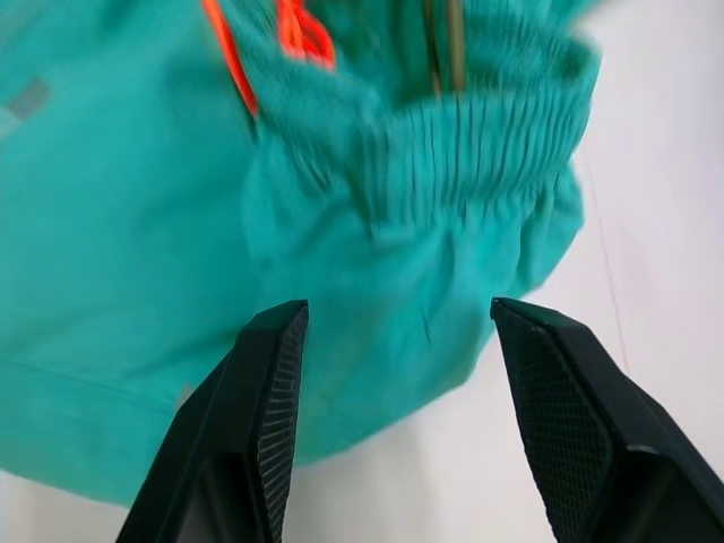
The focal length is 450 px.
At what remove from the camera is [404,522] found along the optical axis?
0.647 feet

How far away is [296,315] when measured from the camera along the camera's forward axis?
0.301ft

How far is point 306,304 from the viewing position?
98 mm

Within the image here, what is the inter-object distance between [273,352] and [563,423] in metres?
0.05

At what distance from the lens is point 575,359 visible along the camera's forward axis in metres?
0.07

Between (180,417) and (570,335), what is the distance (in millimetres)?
65

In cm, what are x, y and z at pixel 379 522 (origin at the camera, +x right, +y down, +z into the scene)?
(0.9, 11.0, 19.2)

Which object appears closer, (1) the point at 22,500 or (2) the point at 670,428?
(2) the point at 670,428

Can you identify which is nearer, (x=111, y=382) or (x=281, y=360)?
(x=281, y=360)

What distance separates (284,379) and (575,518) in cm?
5.1

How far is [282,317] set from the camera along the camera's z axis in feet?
0.29

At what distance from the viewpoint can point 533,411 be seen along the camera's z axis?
8.2cm

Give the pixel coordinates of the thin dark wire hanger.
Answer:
(432, 48)

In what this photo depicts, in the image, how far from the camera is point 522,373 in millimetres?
89

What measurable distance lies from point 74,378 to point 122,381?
0.01 m

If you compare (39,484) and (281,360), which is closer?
(281,360)

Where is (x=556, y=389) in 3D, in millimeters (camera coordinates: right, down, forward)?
(33, 20, 73)

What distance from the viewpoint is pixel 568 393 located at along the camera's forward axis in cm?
6.9
